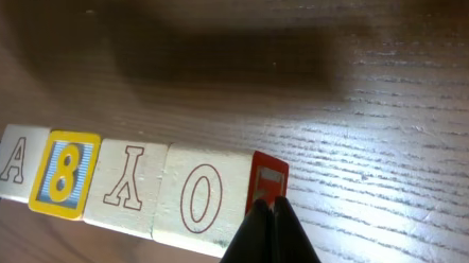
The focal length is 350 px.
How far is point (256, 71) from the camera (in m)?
0.161
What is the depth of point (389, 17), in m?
0.130
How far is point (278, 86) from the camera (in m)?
0.158
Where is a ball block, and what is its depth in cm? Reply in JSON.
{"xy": [59, 190], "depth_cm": 12.9}
